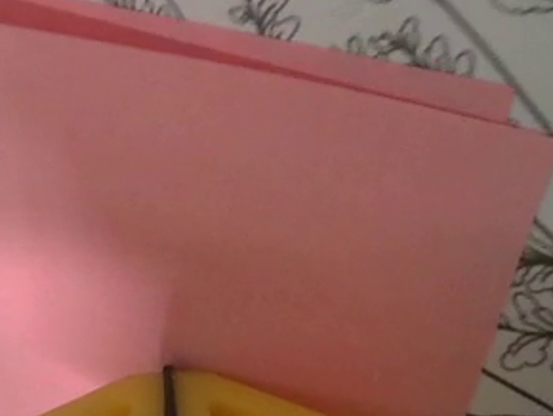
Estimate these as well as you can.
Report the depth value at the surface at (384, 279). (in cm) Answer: I'd say 7.7 cm.
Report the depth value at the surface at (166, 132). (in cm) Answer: I'd say 7.6 cm.
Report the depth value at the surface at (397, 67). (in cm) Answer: I'd say 6.8 cm.
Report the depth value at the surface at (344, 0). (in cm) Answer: I'd say 6.7 cm.
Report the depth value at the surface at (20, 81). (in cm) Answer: I'd say 8.0 cm.
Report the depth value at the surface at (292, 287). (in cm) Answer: I'd say 8.0 cm.
